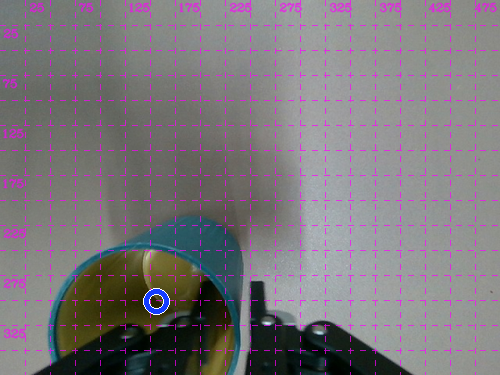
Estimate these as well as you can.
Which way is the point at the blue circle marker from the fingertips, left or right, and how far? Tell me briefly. 57 millimetres to the left, roughly.
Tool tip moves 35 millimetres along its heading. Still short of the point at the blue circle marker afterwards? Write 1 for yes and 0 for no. 1
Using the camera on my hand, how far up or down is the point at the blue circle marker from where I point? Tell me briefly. About 26 millimetres down.
